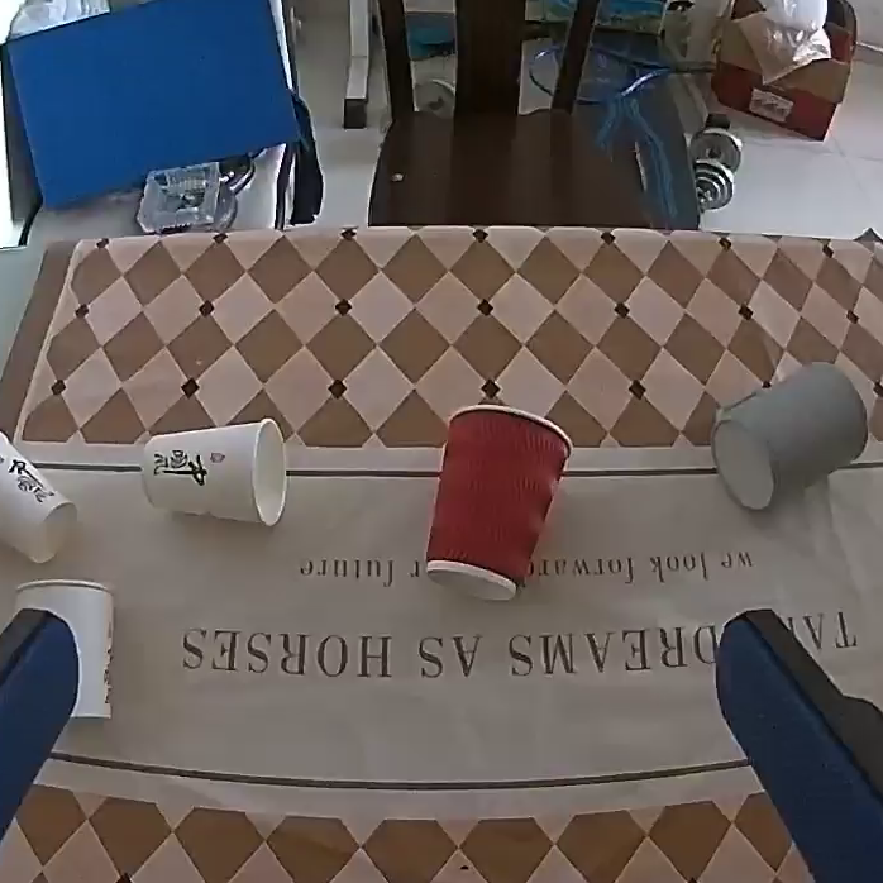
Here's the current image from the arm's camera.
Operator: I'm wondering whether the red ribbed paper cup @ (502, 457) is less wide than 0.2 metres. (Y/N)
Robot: Y
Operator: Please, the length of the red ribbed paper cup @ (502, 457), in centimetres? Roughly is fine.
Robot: close to 12 centimetres
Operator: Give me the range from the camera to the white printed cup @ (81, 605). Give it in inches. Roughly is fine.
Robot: It's 18 inches away.
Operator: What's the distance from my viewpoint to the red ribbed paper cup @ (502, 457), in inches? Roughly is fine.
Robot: Approximately 20 inches.
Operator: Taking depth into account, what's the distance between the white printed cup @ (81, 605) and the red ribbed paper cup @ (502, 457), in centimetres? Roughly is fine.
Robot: 30 centimetres
